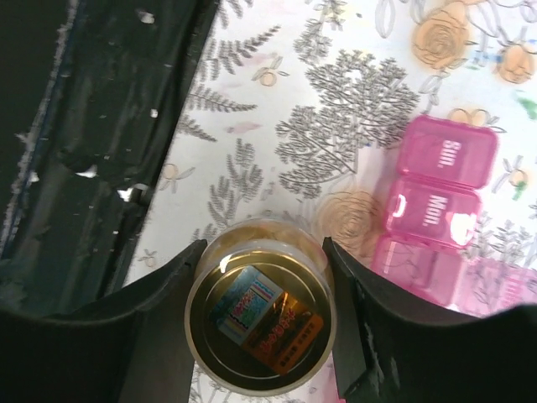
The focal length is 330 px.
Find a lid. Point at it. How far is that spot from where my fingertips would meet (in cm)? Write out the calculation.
Where the fingertips would meet: at (265, 247), depth ≈ 14.9 cm
Lid: at (450, 151), depth ≈ 14.8 cm
Forward = object depth - fingertip depth = 14.8 - 14.9 = -0.1 cm
Right of the fingertips ≈ 8.3 cm
Down from the fingertips ≈ -4.3 cm
Distance = √(forward² + right² + down²) = √((-0.1)² + 8.3² + (-4.3)²) = 9.3 cm
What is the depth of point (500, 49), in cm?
16.5
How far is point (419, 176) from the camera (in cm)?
15.0
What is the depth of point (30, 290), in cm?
19.4
